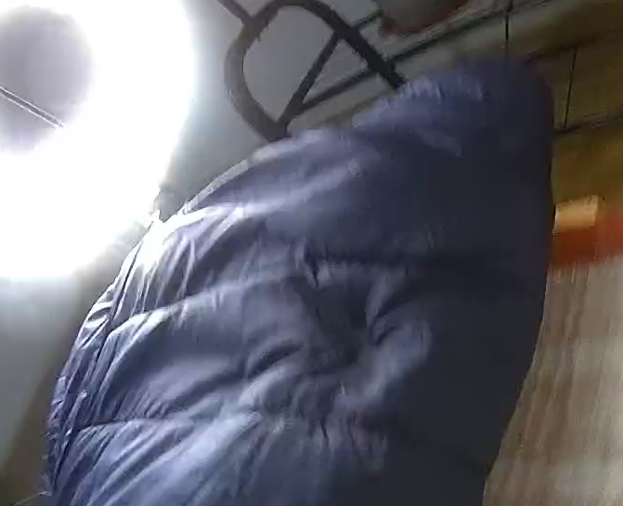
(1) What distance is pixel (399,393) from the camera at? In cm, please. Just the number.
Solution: 14.6
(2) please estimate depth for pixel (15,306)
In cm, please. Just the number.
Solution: 228.5
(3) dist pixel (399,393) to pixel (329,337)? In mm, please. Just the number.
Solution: 35
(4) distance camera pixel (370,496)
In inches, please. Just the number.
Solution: 5.1
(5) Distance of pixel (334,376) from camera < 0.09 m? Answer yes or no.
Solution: No
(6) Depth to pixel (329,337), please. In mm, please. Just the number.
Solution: 174
